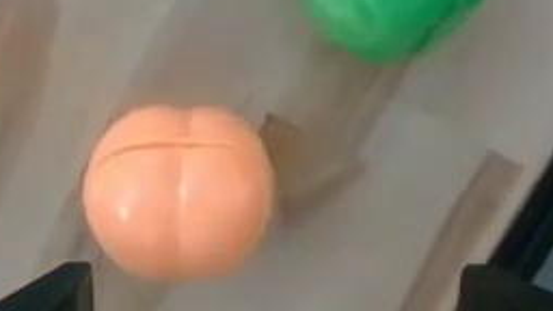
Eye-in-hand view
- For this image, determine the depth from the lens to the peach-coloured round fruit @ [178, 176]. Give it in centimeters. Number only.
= 19.1
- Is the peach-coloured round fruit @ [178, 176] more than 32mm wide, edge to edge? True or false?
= True
